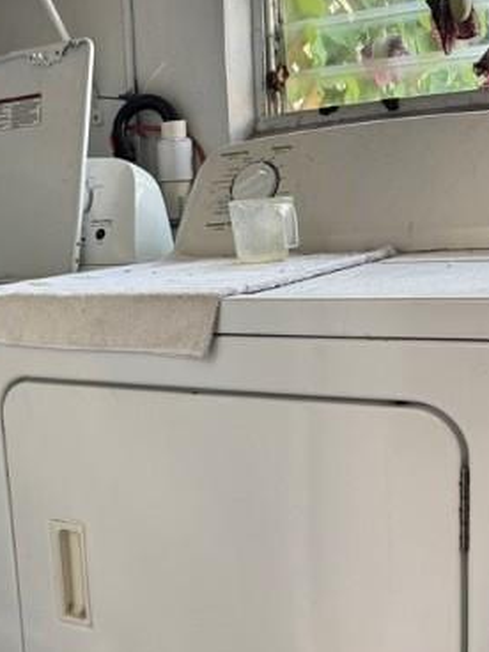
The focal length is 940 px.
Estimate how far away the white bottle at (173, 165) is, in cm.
188.8
